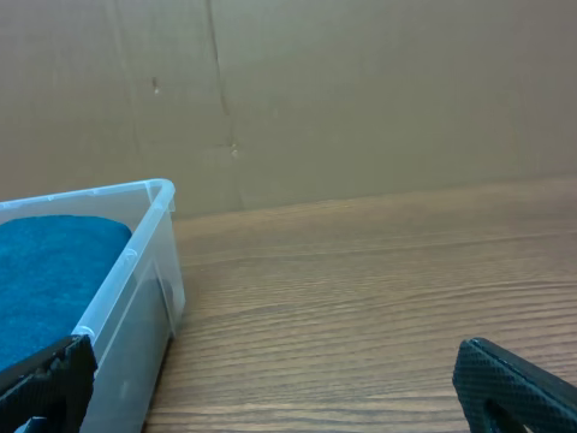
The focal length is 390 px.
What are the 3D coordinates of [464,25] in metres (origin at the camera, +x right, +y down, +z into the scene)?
(0.244, -0.264, 0.544)

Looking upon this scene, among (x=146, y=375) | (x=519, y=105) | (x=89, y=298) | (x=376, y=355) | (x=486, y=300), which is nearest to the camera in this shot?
(x=89, y=298)

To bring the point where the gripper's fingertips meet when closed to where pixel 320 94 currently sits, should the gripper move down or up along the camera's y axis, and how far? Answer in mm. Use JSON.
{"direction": "up", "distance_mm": 216}

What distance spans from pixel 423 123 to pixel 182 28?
0.381 meters

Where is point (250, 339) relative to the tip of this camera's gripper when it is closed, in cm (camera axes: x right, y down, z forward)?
(-3.3, 8.3, 27.6)

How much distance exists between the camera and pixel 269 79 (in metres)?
0.574

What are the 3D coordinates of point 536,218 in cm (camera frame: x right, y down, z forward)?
(31.7, 0.2, 50.6)

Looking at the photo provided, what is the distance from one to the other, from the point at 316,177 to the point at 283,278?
0.742ft

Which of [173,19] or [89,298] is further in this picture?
[173,19]

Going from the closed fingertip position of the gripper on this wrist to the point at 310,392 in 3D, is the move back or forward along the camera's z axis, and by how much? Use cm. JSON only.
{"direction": "forward", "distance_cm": 21.5}

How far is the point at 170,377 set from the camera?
0.341m

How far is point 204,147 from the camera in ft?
2.013

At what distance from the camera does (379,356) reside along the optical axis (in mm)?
334

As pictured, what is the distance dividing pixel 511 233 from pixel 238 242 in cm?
34.9

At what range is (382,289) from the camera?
415 millimetres

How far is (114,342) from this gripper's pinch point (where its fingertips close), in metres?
0.179

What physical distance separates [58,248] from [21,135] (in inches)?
15.76

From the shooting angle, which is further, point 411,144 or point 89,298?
point 411,144

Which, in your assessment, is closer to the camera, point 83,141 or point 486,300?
point 486,300

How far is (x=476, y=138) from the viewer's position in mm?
604

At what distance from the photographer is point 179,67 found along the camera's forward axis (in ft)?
1.863

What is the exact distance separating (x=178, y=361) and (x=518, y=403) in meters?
0.332

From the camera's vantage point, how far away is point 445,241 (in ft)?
1.596

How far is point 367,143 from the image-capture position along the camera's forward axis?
60.9cm

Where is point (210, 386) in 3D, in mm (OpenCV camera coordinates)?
(-65, 143, 326)

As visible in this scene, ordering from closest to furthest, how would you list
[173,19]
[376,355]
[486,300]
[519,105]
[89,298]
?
[89,298], [376,355], [486,300], [173,19], [519,105]

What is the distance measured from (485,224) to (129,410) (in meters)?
0.456
